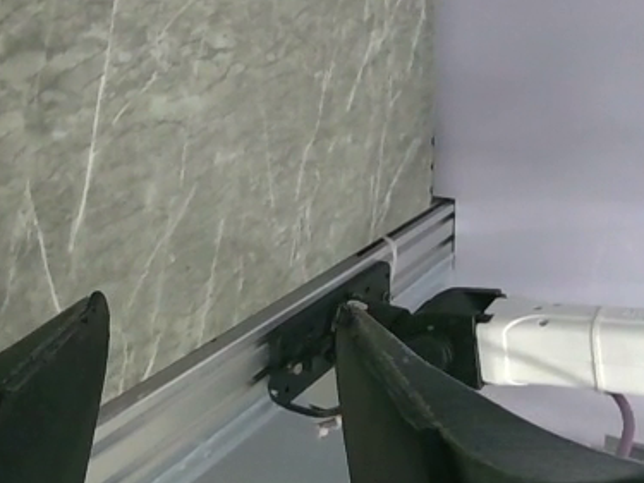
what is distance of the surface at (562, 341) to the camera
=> 49.6 cm
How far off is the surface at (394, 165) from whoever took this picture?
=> 70.3 cm
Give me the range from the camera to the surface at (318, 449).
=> 65.5 cm
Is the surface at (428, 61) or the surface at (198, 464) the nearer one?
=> the surface at (198, 464)
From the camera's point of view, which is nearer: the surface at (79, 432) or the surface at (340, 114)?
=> the surface at (79, 432)
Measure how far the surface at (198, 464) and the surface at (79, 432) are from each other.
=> 39.4 cm
